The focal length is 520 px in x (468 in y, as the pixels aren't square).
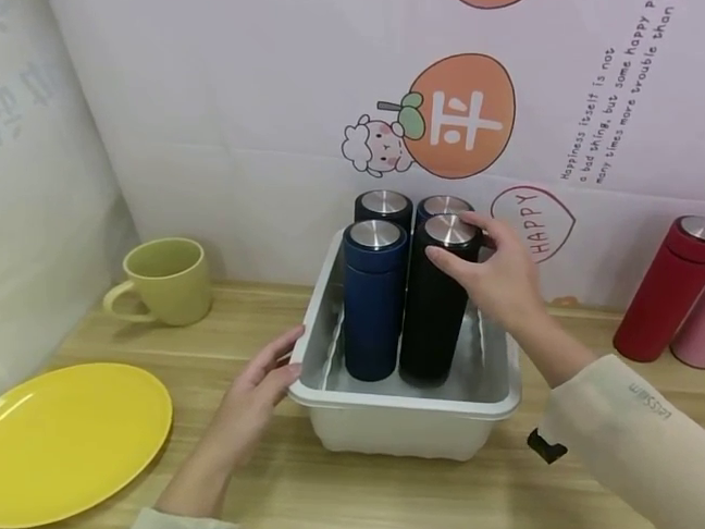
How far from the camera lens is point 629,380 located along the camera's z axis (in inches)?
13.47

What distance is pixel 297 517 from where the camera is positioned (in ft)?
1.653

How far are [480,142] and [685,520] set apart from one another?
452 mm

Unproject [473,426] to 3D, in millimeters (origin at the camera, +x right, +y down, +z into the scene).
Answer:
(121, 180, 504)

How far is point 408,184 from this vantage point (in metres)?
0.645

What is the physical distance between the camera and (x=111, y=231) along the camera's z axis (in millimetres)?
746

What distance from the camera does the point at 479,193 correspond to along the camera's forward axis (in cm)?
64.1

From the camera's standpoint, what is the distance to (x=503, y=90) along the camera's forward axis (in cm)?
54.4

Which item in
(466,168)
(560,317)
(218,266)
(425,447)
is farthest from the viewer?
(218,266)

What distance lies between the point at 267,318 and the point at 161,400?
0.189m

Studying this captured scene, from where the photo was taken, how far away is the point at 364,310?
567 millimetres

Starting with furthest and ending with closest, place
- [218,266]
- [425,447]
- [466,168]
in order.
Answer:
1. [218,266]
2. [466,168]
3. [425,447]

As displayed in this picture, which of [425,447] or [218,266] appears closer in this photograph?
[425,447]

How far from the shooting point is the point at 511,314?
406mm

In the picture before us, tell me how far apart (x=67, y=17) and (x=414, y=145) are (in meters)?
0.395

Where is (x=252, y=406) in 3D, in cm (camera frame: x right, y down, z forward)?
(-8.0, 12.9, 43.9)

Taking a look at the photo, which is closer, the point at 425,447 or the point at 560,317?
the point at 425,447

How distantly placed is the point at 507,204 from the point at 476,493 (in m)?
0.378

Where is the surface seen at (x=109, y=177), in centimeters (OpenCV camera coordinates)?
(-30.2, -12.1, 70.7)

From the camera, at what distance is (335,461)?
0.555 m

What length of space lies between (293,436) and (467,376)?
220 millimetres

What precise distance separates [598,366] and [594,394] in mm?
25
